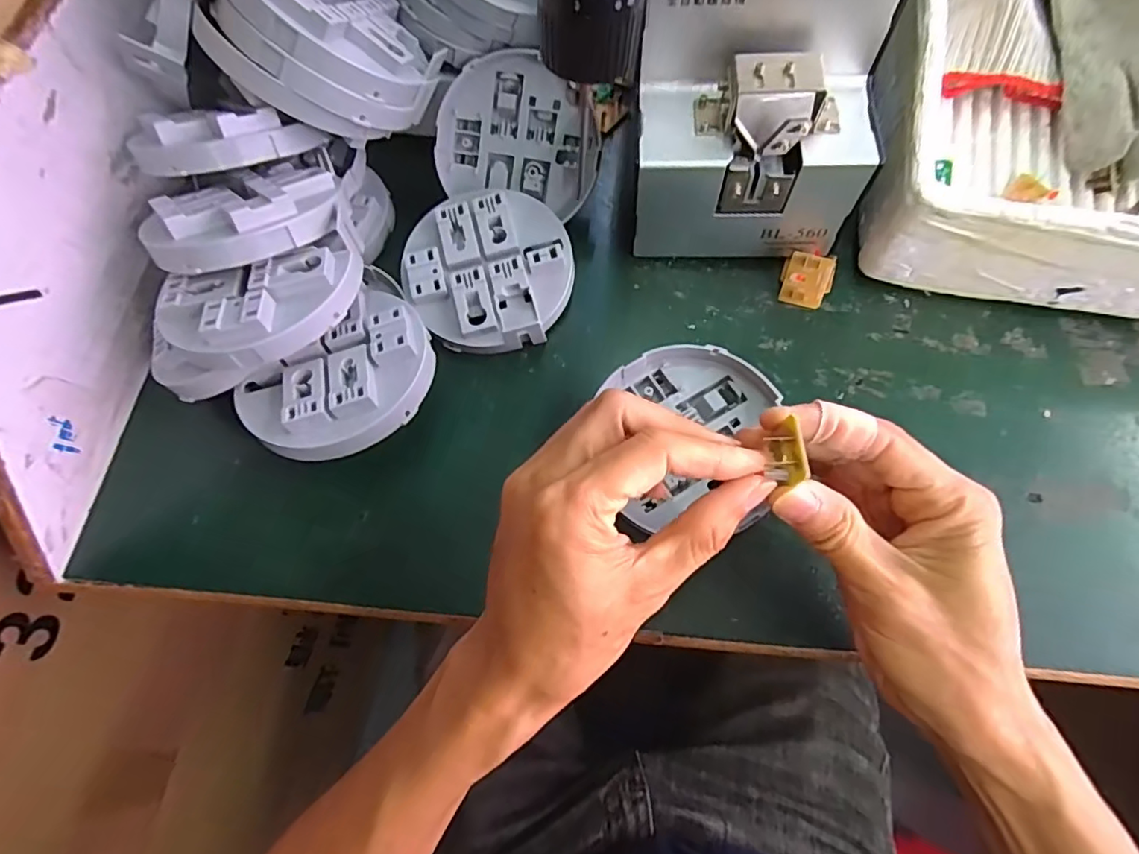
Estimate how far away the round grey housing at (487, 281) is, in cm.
34.2
